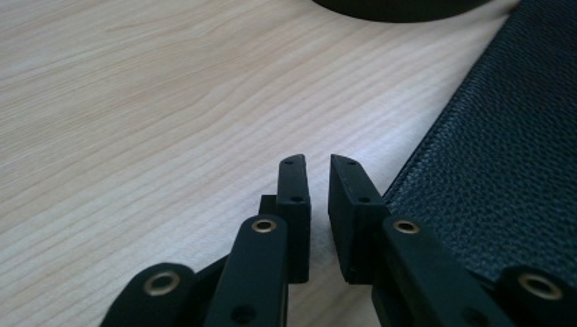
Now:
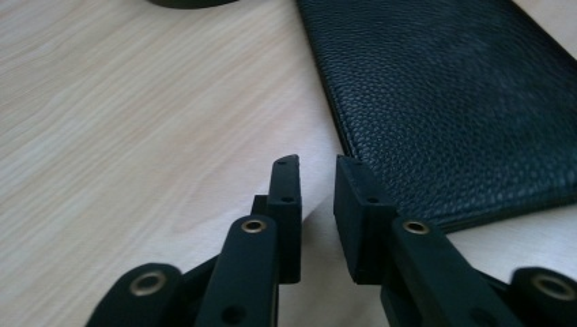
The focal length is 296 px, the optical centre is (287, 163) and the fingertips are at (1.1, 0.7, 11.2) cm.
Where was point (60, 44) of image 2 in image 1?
[214, 29]
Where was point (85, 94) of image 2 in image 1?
[250, 94]
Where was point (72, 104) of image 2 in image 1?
[236, 103]
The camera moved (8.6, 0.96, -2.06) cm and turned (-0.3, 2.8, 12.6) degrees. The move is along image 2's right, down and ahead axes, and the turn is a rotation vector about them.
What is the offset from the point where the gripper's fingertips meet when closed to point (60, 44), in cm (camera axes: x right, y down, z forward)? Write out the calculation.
In image 1: (214, 29)
Lens distortion: small
With the camera's turn undone = (214, 29) rotated by (0.3, -2.8, -12.6) degrees = (170, 46)
Shift in x = 170 - 60 = 110 px
Pixels from centre = 170 - 287 = -117 px
Depth = (focal length × move right - pixels from centre × move ahead) / shift = (296 × 8.6 - (-117) × (-2.06)) / 110 = (2545.6 - 241.02) / 110 = 2304.58 / 110 = 21.0 cm
Right of the camera ≈ -16.3 cm
Down from the camera ≈ -8.5 cm
From the fingertips = (right, down, depth) - fingertips = (-16.3, -8.5, 21.0) - (1.1, 0.7, 11.2) = (-17.4, -9.2, 9.8) cm
Would closing now pinch that exact spot? no
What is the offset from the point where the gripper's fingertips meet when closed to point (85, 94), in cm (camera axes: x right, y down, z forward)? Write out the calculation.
In image 1: (250, 94)
Lens distortion: small
With the camera's turn undone = (250, 94) rotated by (0.3, -2.8, -12.6) degrees = (221, 103)
Shift in x = 221 - 85 = 136 px
Pixels from centre = 221 - 287 = -66 px
Depth = (focal length × move right - pixels from centre × move ahead) / shift = (296 × 8.6 - (-66) × (-2.06)) / 136 = (2545.6 - 135.96) / 136 = 2409.64 / 136 = 17.7 cm
Right of the camera = (x - centre x) × depth / focal length = (85 - 287) × 17.7 / 296 = -12.1 cm
Down from the camera = (y - centre y) × depth / focal length = (94 - 163) × 17.7 / 296 = -4.1 cm
From the fingertips = (right, down, depth) - fingertips = (-12.1, -4.1, 17.7) - (1.1, 0.7, 11.2) = (-13.2, -4.8, 6.5) cm
Would closing now pinch that exact spot? no
